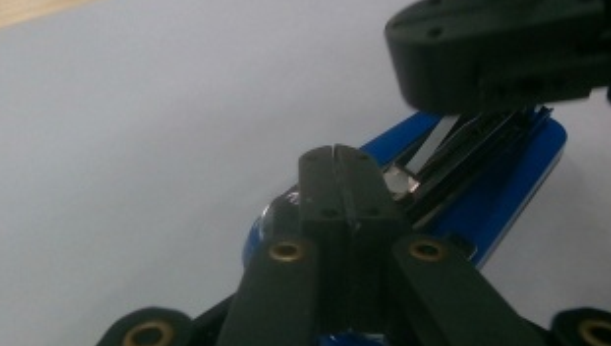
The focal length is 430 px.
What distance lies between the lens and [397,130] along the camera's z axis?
163 mm

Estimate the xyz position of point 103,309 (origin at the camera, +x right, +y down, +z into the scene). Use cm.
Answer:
(-5.8, 3.9, 12.0)

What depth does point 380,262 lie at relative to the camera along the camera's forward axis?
0.207 ft

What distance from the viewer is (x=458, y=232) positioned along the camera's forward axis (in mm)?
131

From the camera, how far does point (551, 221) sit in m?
0.156

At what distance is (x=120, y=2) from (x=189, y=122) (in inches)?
4.20

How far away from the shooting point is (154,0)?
233mm

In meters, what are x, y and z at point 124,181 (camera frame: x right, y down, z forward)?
(-0.065, 0.003, 0.150)

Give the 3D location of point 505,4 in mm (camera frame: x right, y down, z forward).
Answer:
(40, -33, 84)

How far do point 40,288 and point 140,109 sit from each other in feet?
0.265

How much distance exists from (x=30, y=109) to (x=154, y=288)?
10.1 cm

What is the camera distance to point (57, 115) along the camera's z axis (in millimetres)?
169

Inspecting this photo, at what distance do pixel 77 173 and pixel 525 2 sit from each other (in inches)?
5.75

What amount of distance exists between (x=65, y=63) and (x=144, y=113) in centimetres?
5.3

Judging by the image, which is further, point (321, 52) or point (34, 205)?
point (321, 52)

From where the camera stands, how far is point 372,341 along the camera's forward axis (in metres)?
0.113

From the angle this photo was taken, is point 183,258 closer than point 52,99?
Yes

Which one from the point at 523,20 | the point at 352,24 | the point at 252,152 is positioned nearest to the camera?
the point at 523,20

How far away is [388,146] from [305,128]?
38 millimetres

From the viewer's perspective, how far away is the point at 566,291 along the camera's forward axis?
138 mm

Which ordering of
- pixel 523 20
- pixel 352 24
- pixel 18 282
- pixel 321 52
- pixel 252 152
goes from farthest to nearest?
pixel 352 24 > pixel 321 52 > pixel 252 152 > pixel 18 282 > pixel 523 20

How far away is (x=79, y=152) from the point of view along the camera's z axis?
0.157 metres

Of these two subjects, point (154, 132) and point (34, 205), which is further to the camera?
point (154, 132)
